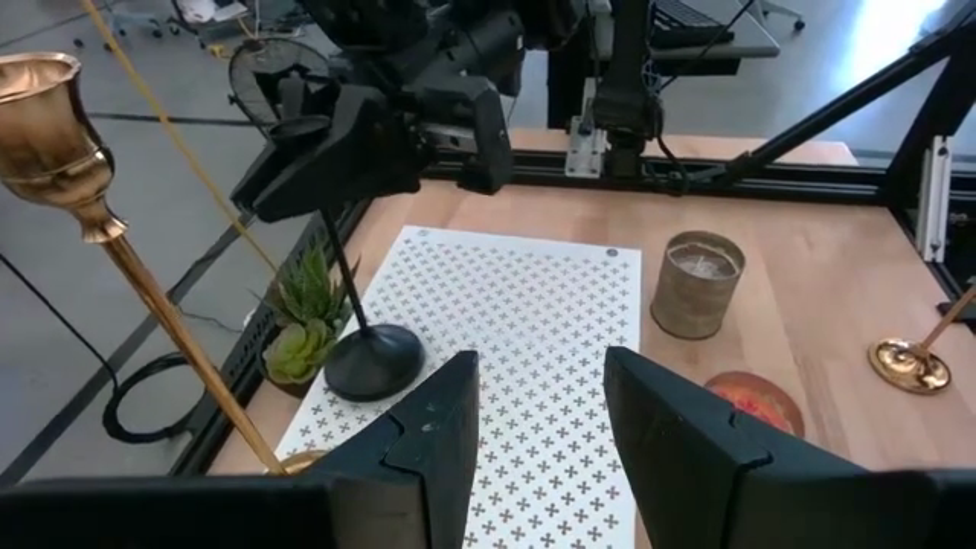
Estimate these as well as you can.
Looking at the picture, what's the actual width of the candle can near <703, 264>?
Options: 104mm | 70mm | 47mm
70mm
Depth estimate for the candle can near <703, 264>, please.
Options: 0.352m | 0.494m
0.494m
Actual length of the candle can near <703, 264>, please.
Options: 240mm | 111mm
111mm
